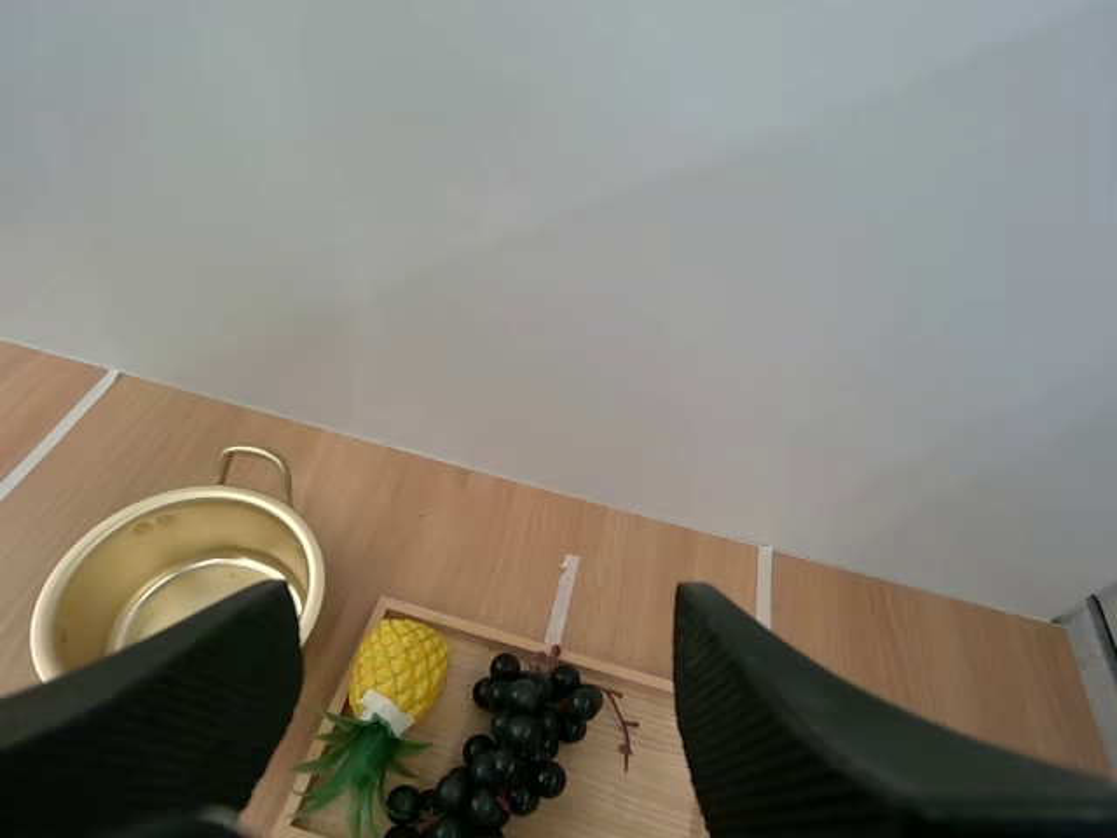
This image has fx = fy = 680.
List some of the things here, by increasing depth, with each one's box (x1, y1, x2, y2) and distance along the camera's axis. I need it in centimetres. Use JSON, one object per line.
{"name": "yellow toy pineapple", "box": [297, 620, 449, 838], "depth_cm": 41.8}
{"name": "wooden tray", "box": [272, 599, 705, 838], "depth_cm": 44.4}
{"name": "gold metal pot", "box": [30, 445, 325, 681], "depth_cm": 48.3}

